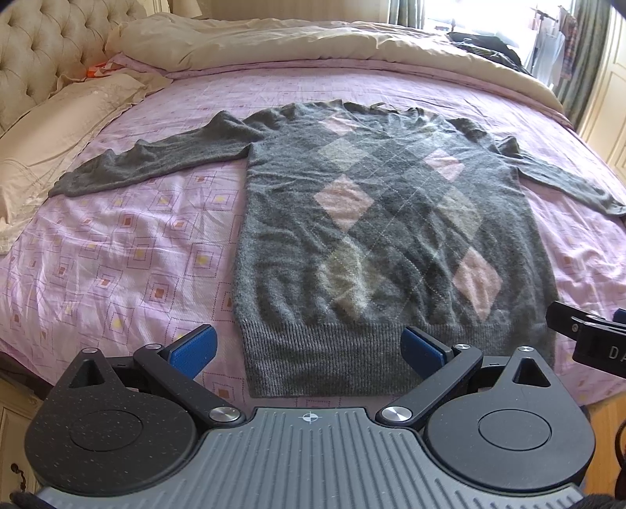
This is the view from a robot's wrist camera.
Prompt: Given 60 centimeters, is the grey sweater seen at (391,234) nearer the camera than that? Yes or no?
Response: Yes.

Prompt: From the camera, how far is point (255,386)?
Response: 20.9 centimeters.

Prompt: what's the real distance the grey sweater seen at (391,234) to the bed seen at (117,255)
Response: 30.9 centimeters.

Prompt: Tell me which of the bed seen at (117,255) and the beige duvet seen at (273,42) sits nearer to the lens.
Response: The bed.

Prompt: Which one is closer up, point (80,138) or point (388,376)?
Response: Point (388,376).

Prompt: What distance is point (318,276) from the camera at?
Response: 26.8 centimeters.

Prompt: Determine whether point (304,279) is positioned at a distance of less than 10 centimeters from the camera. Yes or no?
Response: No.

